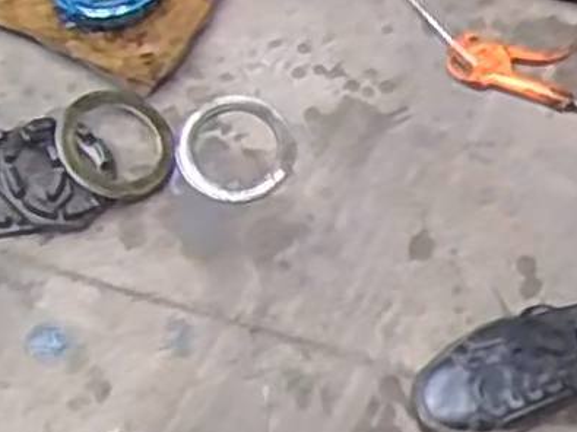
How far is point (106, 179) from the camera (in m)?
1.08
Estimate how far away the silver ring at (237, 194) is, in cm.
110.4
